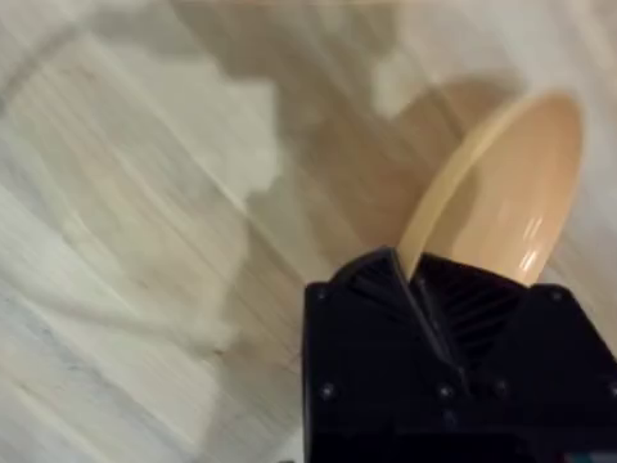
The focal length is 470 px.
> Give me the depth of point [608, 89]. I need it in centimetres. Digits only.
31.6
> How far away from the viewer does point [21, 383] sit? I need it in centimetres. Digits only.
29.6
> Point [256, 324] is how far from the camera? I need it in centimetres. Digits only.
31.4
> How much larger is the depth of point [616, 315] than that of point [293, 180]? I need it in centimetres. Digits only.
6.1
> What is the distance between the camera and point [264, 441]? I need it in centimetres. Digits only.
33.3
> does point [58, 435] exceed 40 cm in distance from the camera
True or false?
false
